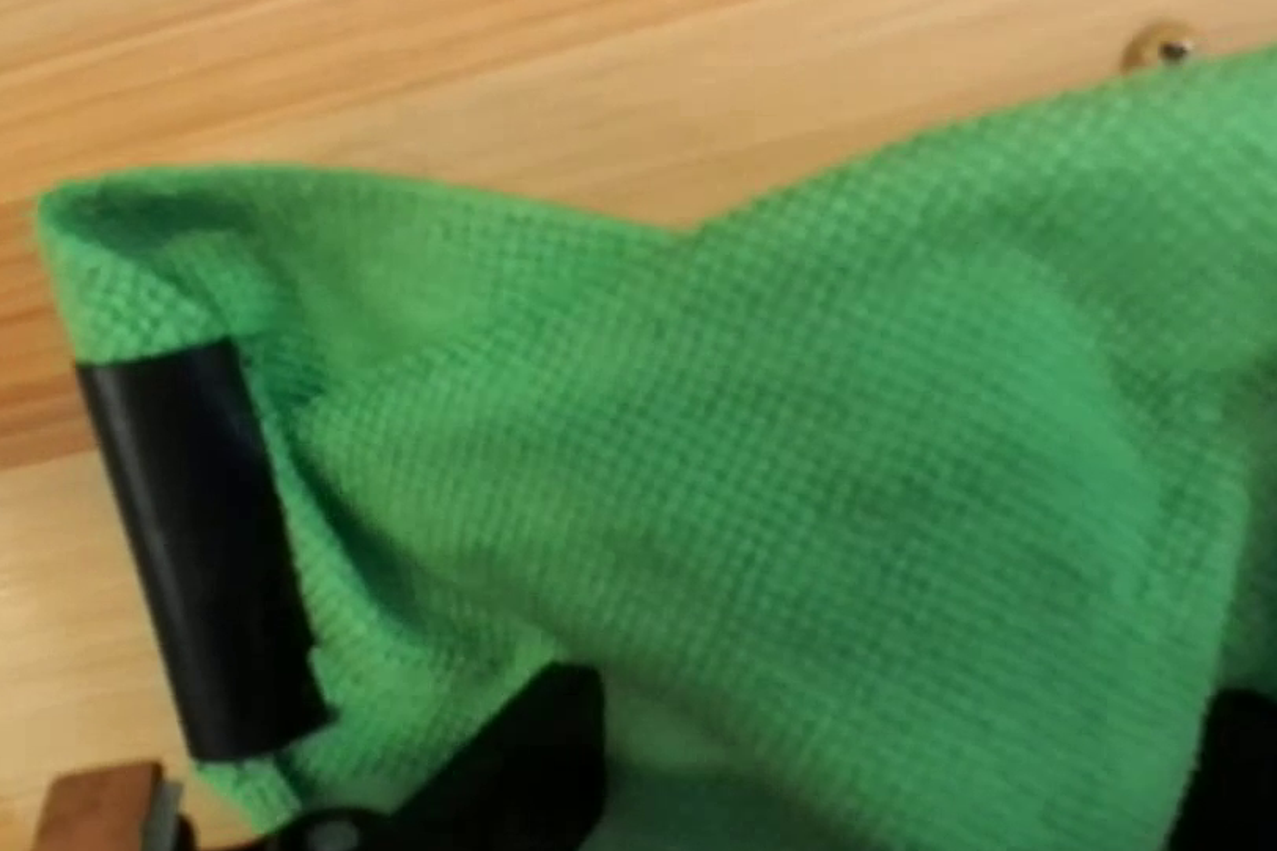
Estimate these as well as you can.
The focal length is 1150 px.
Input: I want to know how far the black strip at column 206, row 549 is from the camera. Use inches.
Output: 5.6 in or so.
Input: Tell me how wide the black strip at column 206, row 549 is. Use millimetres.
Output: It's about 18 mm across.
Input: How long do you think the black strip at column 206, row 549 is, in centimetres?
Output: Estimated 5.1 cm.
